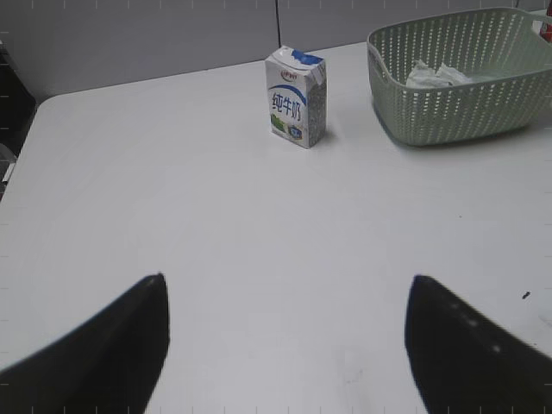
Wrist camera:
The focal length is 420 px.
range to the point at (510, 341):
0.084 m
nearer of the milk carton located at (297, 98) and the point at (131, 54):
the milk carton located at (297, 98)
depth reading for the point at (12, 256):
0.446 m
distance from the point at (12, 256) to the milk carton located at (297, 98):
0.347 m
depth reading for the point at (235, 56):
0.686 m
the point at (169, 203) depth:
0.483 m
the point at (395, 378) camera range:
0.330 m
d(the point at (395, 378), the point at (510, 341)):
0.276 m
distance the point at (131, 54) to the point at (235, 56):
0.158 m
